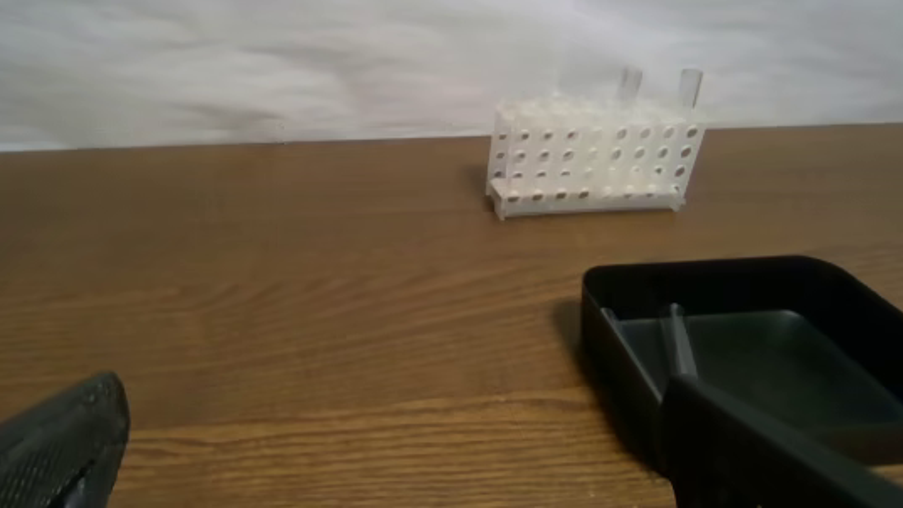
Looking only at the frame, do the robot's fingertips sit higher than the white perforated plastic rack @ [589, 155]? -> No
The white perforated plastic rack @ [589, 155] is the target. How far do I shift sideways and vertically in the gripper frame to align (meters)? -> Right 0.163 m / down 0.096 m
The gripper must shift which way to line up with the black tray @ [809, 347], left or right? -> Right
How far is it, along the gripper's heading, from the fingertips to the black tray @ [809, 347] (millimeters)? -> 211 mm
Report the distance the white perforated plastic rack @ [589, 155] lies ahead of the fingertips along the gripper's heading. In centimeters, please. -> 37.9 cm
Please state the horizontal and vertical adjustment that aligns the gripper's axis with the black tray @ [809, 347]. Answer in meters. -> Right 0.268 m / down 0.164 m
